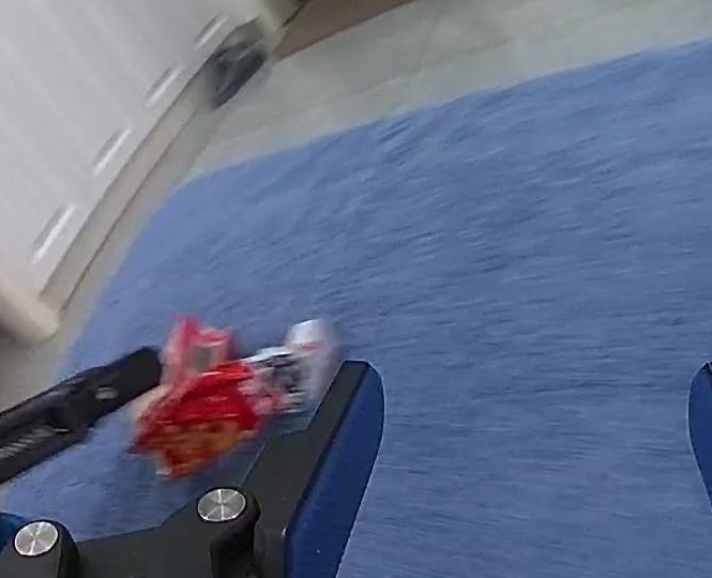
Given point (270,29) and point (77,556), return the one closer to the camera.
Point (77,556)
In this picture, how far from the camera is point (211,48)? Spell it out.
Two hundred forty-five centimetres
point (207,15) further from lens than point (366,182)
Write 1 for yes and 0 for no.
1
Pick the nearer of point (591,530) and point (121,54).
Point (591,530)
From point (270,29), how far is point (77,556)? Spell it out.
Two hundred seventy-one centimetres
